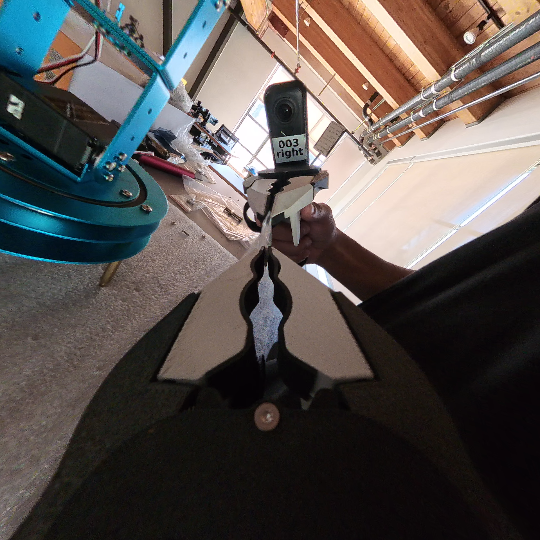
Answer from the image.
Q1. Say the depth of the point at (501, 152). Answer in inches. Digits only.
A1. 87.3

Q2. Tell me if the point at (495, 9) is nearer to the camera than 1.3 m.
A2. No.

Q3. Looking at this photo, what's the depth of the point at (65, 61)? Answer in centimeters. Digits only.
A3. 17.4

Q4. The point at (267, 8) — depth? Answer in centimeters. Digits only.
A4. 430.2

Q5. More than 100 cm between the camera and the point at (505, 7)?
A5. Yes.

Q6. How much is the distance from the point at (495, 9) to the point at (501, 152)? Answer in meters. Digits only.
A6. 1.277

